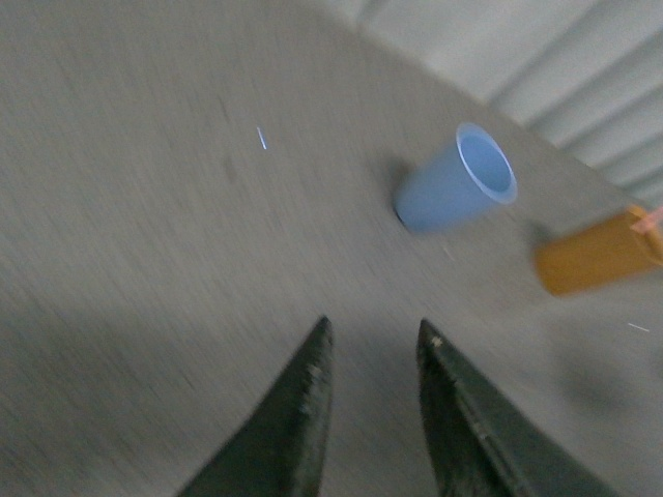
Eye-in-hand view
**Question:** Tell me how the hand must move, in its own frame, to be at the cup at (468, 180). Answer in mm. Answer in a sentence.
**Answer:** You'd move 112 mm right, 59 mm down and 269 mm forward.

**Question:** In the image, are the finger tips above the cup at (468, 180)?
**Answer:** No.

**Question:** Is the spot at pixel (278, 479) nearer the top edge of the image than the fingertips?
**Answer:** No.

